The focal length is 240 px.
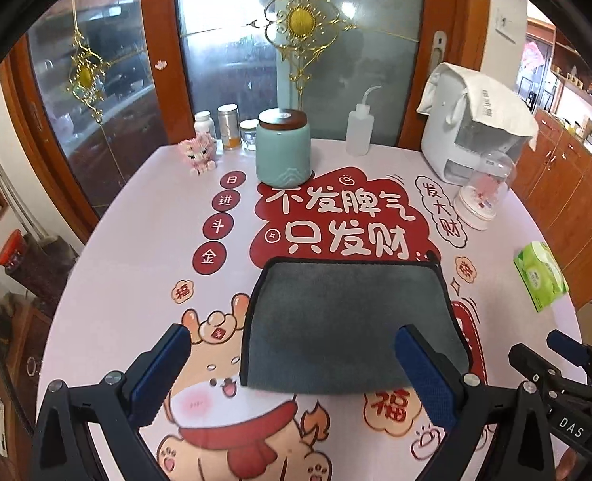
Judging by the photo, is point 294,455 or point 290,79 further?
point 290,79

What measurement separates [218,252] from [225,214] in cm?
8.5

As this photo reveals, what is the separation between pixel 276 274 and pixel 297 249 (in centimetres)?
6.2

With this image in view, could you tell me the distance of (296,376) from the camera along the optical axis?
23.2 centimetres

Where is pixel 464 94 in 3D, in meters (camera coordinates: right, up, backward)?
(0.338, 0.302, -0.336)

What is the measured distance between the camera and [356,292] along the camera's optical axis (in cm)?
32.0

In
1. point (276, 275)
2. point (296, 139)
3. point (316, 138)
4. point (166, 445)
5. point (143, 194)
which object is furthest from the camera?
point (316, 138)

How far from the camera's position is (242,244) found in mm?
382

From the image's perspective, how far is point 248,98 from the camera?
0.568 meters

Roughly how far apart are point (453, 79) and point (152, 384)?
2.097ft

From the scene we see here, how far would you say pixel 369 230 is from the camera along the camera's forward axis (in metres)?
0.408

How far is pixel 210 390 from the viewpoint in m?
0.236

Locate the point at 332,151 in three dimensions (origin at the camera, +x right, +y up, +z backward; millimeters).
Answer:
(92, 224, -580)

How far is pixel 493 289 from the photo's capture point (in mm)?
328

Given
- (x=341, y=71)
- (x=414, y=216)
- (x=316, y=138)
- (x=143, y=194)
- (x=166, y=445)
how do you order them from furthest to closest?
(x=316, y=138) → (x=341, y=71) → (x=143, y=194) → (x=414, y=216) → (x=166, y=445)

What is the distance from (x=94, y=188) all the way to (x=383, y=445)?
1.291 meters

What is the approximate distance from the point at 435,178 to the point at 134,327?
0.702 metres

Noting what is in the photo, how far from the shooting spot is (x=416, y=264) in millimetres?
349

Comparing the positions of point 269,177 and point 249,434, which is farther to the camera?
point 269,177

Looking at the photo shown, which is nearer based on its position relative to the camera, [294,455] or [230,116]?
[294,455]

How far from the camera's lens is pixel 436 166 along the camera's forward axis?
52.1 cm

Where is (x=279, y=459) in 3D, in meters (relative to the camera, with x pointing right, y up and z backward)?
(-0.016, -0.238, -0.186)

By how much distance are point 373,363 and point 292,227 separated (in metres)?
0.246
